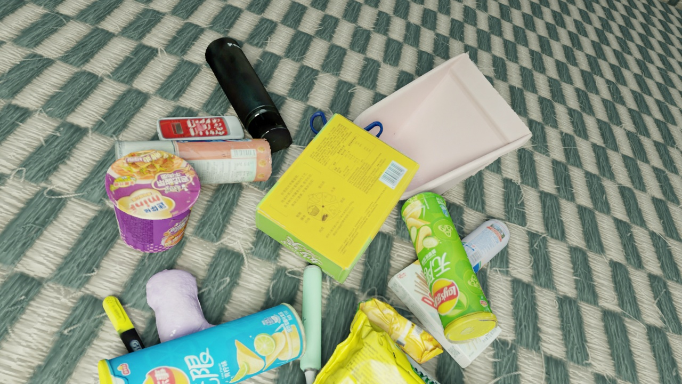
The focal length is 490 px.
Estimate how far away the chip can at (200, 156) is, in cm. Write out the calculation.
Edge pixels: (115, 159), (271, 157)
Actual span across the line of sight: about 23.0 cm
Span in pixels = sqrt((271 - 115)^2 + (159 - 157)^2) = 156 px
Distance = focal length * actual span / span in pixels = 490 * 23.0 / 156 = 72.2 cm
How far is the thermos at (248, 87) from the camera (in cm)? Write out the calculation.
Edge pixels: (215, 39), (279, 150)
Actual span across the line of sight: about 22.8 cm
Span in pixels = sqrt((279 - 215)^2 + (150 - 39)^2) = 128 px
Distance = focal length * actual span / span in pixels = 490 * 22.8 / 128 = 87.3 cm
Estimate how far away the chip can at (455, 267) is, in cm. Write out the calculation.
Edge pixels: (413, 197), (475, 338)
Actual span across the line of sight: about 22.2 cm
Span in pixels = sqrt((475 - 413)^2 + (338 - 197)^2) = 154 px
Distance = focal length * actual span / span in pixels = 490 * 22.2 / 154 = 70.6 cm
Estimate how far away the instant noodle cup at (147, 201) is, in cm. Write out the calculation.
Edge pixels: (152, 149), (152, 252)
Actual span across the line of sight: about 13.3 cm
Span in pixels = 252 - 149 = 103 px
Distance = focal length * actual span / span in pixels = 490 * 13.3 / 103 = 63.3 cm
